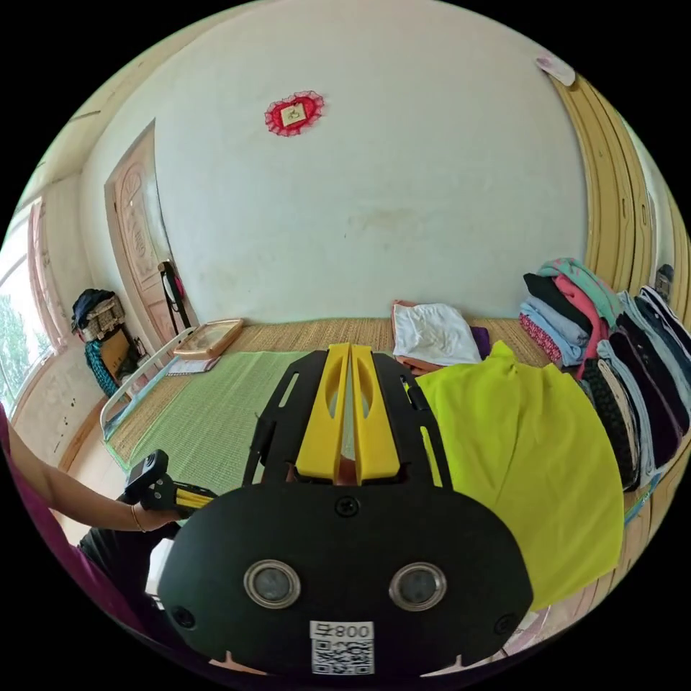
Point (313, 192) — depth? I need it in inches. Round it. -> roughly 32 in
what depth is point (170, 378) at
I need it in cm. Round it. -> roughly 100 cm
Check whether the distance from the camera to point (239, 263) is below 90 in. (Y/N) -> Y
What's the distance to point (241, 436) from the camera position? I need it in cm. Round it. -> roughly 64 cm
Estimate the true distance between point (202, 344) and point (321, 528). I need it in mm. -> roughly 1504 mm
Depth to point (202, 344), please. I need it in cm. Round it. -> roughly 116 cm
